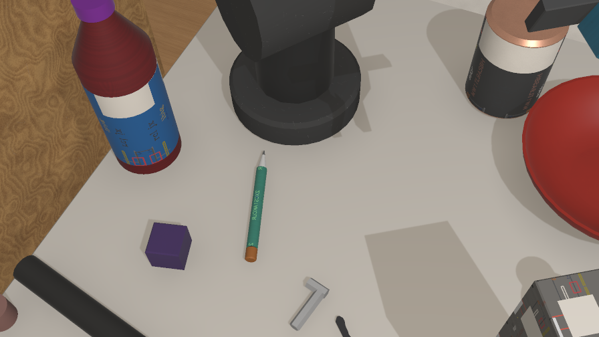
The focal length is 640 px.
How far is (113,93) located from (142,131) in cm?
5.6

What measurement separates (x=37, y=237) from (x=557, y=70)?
0.75 meters

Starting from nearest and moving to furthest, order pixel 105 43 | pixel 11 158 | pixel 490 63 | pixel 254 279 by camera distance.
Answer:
pixel 105 43 < pixel 254 279 < pixel 490 63 < pixel 11 158

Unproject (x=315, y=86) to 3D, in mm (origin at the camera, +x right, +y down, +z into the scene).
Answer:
(15, -78, 610)

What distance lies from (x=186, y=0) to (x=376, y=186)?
1.35 meters

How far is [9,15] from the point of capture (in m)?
0.76

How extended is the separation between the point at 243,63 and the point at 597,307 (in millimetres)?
429

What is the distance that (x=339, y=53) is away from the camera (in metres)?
0.66

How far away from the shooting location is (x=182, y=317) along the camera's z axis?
1.781 feet

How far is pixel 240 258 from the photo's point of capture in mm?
572

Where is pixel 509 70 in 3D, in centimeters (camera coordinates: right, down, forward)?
(19.4, -9.0, 59.0)

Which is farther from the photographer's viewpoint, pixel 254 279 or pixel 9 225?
pixel 9 225

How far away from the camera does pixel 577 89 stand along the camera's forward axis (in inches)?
24.52

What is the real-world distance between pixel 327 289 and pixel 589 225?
24.1cm

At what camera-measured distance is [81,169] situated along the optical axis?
100.4 centimetres

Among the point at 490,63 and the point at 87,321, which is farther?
the point at 490,63

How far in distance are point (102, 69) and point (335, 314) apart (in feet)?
0.91

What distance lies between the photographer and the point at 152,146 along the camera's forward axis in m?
0.59

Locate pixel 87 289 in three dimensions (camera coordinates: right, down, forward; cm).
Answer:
(-18.6, 10.6, 55.9)

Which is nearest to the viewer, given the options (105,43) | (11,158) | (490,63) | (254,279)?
(105,43)

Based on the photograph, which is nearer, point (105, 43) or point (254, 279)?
point (105, 43)

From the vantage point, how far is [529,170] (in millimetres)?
560

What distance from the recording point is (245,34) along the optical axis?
1.768 feet
